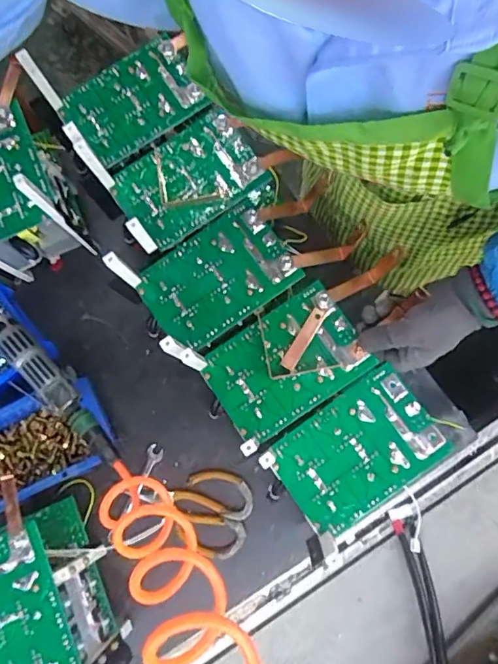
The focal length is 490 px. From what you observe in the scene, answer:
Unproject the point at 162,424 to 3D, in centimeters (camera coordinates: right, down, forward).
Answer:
(-11.7, 12.5, 66.1)

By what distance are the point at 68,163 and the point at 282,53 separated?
1.760 ft

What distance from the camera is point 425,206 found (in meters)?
0.528

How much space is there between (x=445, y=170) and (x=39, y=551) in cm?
52.1

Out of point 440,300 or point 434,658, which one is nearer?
point 440,300

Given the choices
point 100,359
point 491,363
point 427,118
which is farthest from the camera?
point 491,363

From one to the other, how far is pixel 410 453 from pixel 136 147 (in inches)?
18.25

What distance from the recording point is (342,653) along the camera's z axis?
0.607 m

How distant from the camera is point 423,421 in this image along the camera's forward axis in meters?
0.508

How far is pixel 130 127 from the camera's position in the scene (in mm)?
586

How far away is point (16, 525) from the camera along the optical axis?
0.518 meters

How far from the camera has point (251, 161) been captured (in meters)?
0.568

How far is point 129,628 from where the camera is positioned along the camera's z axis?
0.611 metres

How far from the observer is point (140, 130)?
58.5cm

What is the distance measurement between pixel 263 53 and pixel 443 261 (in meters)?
0.441

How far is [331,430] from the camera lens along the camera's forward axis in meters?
0.516

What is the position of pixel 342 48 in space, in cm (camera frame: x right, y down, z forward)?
(4.2, -12.8, 22.0)

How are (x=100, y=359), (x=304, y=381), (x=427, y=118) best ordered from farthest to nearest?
(x=100, y=359) → (x=304, y=381) → (x=427, y=118)

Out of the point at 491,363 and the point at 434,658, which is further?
the point at 491,363

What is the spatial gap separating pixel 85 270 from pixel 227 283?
0.820 feet

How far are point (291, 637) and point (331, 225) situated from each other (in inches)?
21.89

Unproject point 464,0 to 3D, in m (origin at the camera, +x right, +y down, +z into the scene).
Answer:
(0.078, -0.120, 0.178)

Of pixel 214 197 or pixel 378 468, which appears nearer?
pixel 378 468
